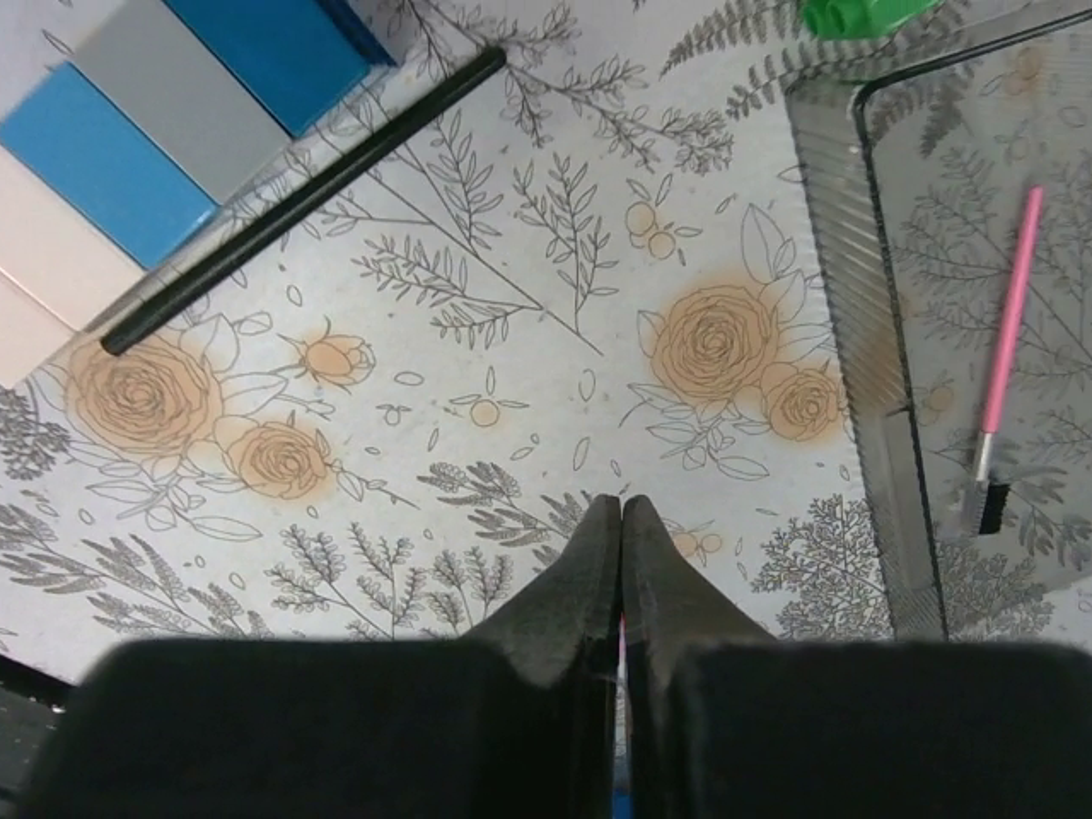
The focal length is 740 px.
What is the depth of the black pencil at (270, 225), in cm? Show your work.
True size ≈ 13.3 cm
Edges: (106, 349), (502, 51)
Apparent size = √((502 - 106)² + (349 - 51)²) = 496 px
Distance from the camera = focal length × true size / apparent size = 740 × 13.3 / 496 = 19.8 cm
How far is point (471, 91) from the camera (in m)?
0.192
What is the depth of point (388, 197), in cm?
20.2
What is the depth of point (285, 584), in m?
0.247
